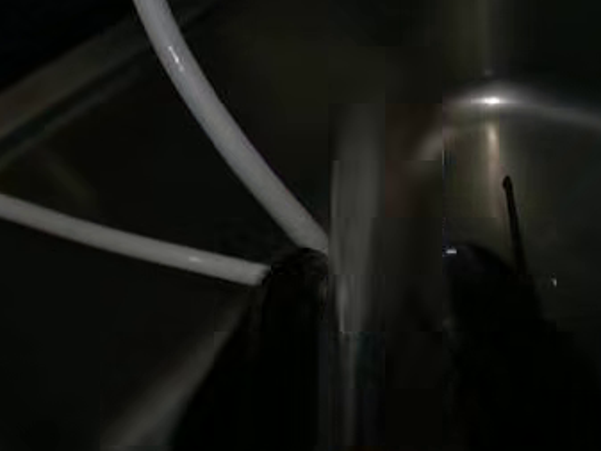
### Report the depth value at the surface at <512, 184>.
roughly 51.2 centimeters

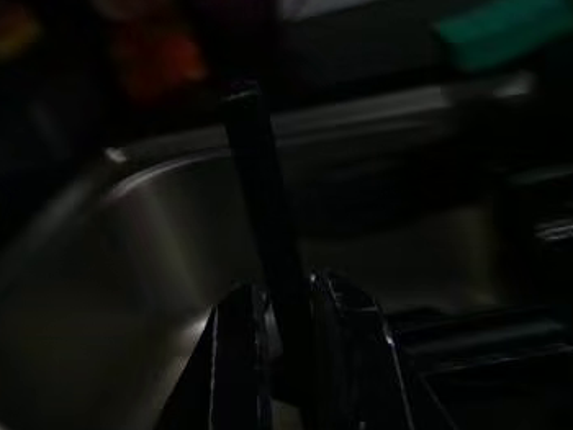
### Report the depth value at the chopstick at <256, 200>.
roughly 8.9 centimeters

